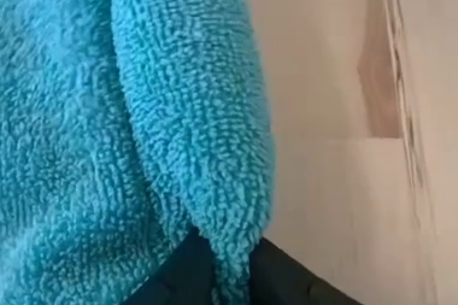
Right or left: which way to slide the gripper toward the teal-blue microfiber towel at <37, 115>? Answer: left
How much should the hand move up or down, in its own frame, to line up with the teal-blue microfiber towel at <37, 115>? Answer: up 3.5 cm
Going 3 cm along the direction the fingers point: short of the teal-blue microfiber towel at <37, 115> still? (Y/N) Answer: N
